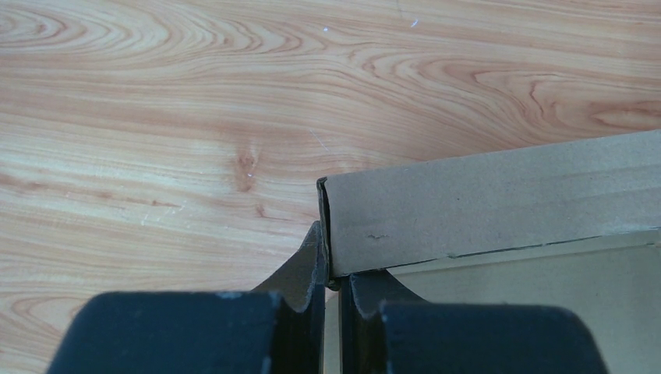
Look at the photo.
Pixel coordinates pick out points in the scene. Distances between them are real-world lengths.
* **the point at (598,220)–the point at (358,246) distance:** 7.1 cm
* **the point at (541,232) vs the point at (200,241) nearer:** the point at (541,232)
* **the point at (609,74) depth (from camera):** 22.9 cm
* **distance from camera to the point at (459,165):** 10.2 cm
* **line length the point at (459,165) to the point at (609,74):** 20.9 cm
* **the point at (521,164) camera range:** 10.2 cm
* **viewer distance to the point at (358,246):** 9.7 cm
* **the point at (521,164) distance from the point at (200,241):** 20.1 cm
